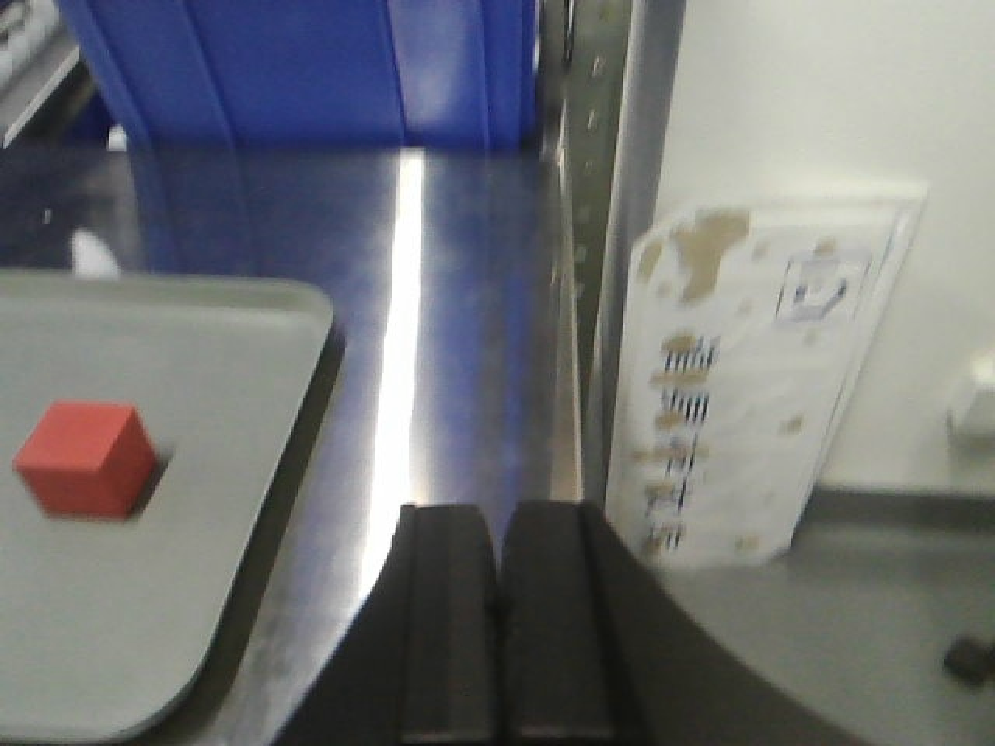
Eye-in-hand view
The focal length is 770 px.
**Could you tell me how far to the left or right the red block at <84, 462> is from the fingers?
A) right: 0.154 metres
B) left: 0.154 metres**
B

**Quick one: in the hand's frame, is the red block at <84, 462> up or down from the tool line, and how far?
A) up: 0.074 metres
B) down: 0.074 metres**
B

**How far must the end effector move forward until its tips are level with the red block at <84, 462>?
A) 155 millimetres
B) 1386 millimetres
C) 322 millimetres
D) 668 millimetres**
A

